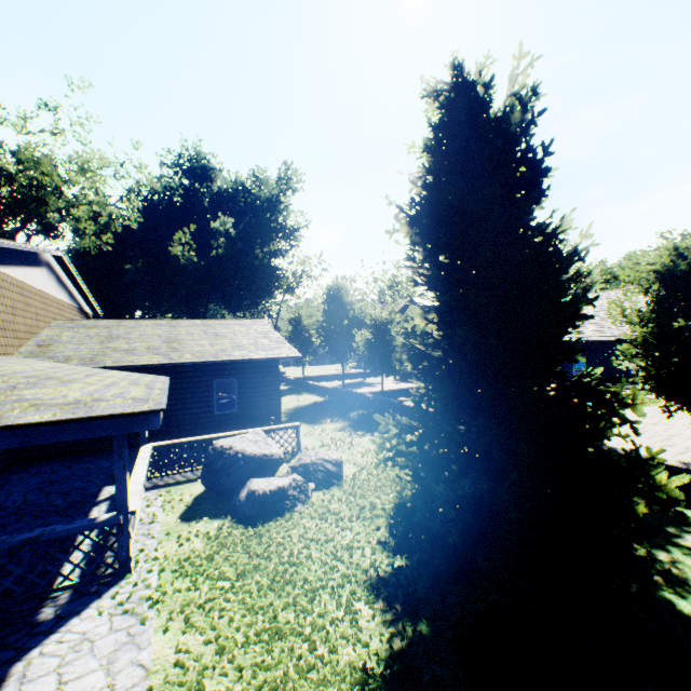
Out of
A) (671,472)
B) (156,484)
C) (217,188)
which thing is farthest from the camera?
(217,188)

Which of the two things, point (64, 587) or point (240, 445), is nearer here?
point (64, 587)

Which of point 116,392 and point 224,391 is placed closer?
point 116,392

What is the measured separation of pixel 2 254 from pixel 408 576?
53.9ft

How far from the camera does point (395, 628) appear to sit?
15.5 feet

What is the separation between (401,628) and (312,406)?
17916 millimetres

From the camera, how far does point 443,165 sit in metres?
7.64

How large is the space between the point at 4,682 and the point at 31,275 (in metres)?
15.9

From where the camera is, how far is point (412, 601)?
512cm

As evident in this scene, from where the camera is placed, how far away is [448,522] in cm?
604

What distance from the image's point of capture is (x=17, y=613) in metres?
5.29

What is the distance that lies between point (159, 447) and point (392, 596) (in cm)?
857

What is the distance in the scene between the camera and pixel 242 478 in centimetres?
898

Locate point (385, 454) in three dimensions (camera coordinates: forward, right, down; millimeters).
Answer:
(12117, 1420, 3806)

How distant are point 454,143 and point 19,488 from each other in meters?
15.0

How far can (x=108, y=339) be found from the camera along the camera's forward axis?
15484 mm

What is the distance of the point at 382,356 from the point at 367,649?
16950mm

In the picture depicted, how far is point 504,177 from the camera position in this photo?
6352 mm

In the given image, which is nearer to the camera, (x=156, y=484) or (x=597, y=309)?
(x=156, y=484)

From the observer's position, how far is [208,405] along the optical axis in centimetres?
1560

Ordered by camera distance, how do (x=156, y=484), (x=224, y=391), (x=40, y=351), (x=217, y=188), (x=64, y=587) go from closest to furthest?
(x=64, y=587), (x=156, y=484), (x=40, y=351), (x=224, y=391), (x=217, y=188)

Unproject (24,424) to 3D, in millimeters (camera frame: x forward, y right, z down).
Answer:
(5051, -4696, 1160)

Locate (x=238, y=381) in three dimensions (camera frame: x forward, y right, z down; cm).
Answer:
(1619, -503, 169)
